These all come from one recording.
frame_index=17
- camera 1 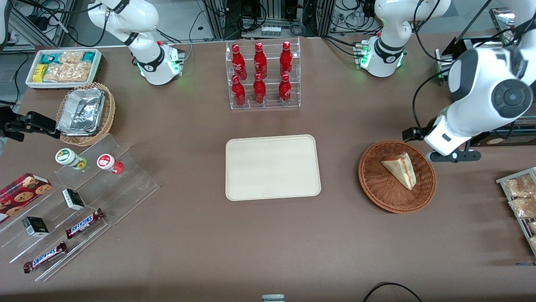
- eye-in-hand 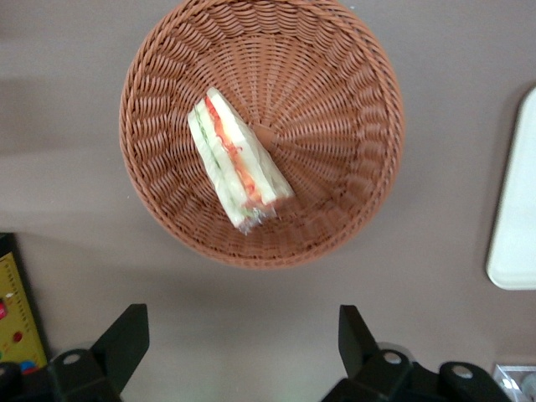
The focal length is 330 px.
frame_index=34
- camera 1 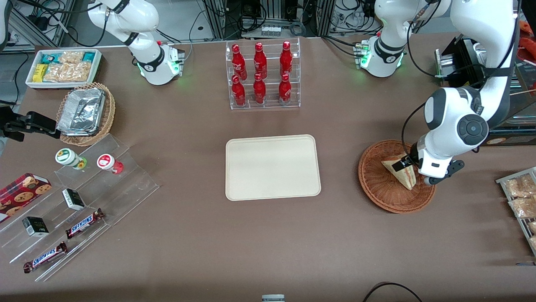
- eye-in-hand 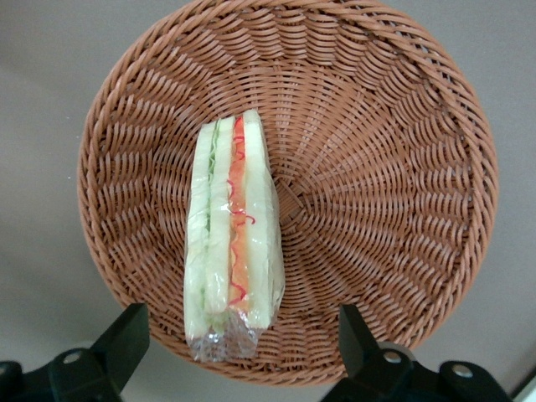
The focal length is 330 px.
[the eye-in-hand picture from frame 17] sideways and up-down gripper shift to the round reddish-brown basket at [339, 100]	0.089 metres to the right, then 0.133 metres up
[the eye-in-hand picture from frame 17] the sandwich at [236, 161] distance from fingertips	0.163 metres
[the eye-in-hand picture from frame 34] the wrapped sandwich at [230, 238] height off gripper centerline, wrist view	0.029 metres up
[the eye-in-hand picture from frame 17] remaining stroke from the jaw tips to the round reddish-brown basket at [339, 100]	0.215 metres
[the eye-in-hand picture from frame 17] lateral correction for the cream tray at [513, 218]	right
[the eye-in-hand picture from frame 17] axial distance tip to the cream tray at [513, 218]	0.244 metres
